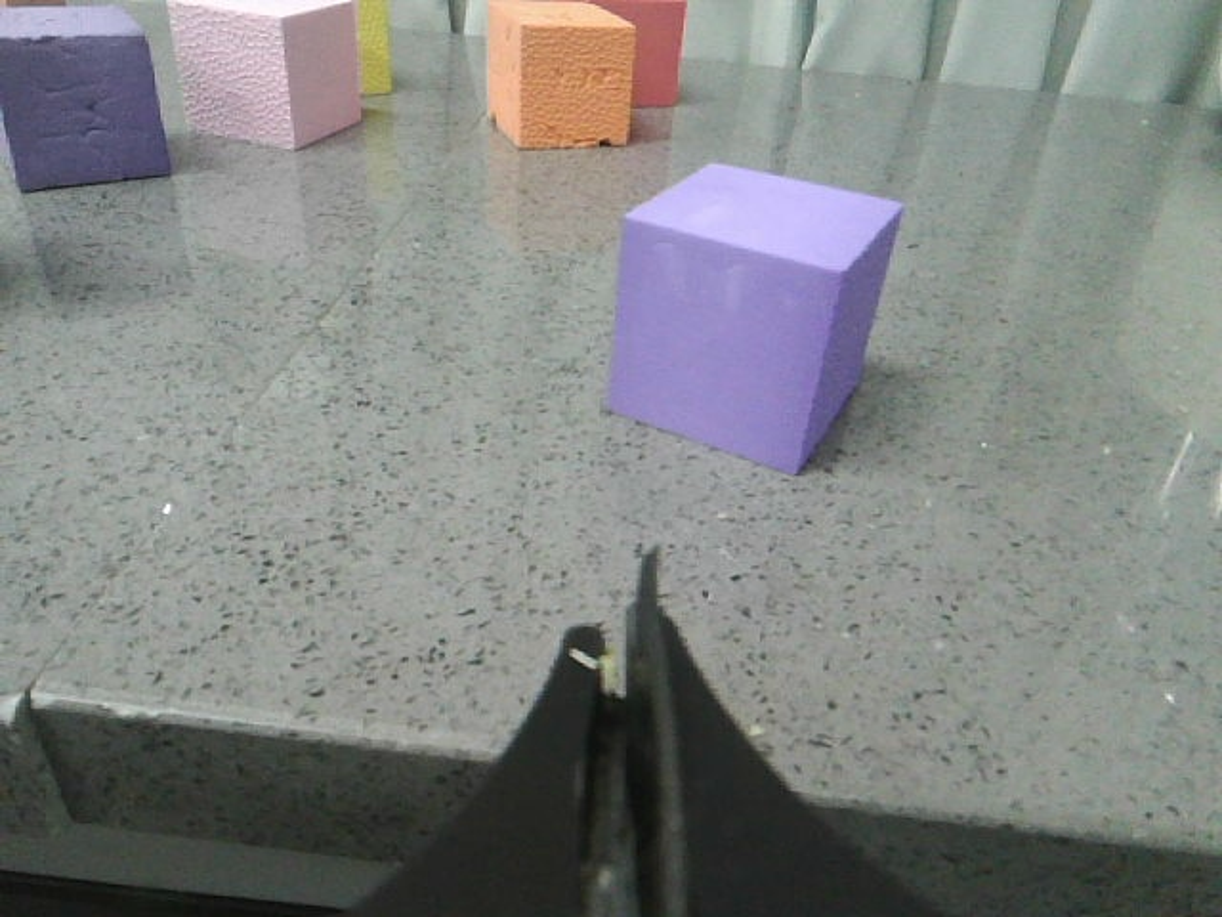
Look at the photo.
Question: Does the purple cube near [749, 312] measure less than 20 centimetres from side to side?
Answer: Yes

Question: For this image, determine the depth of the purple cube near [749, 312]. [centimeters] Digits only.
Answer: 23.8

